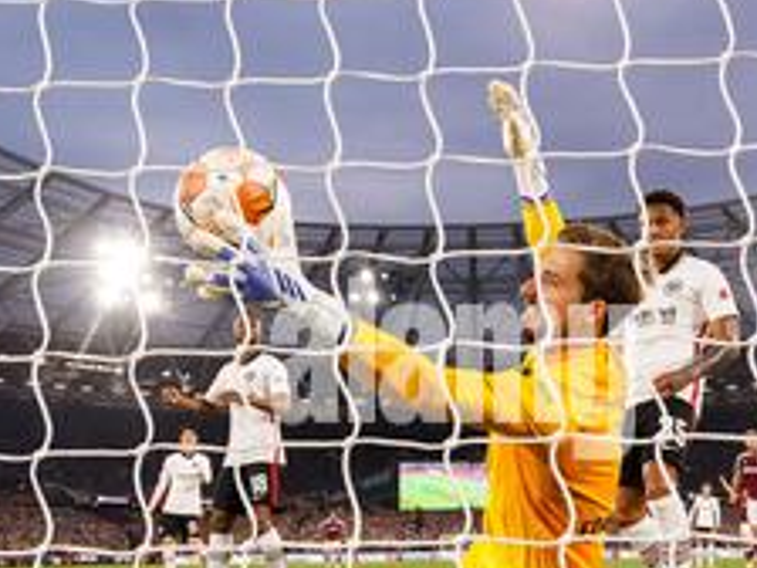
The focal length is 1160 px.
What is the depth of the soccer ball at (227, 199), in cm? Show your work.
Endpoints: (173, 203), (290, 203)
True size: about 31.3 cm
Size in the image = 290 - 173 = 117 px
Depth = focal length * true size / size in the image = 1160 * 31.3 / 117 = 310.3 cm
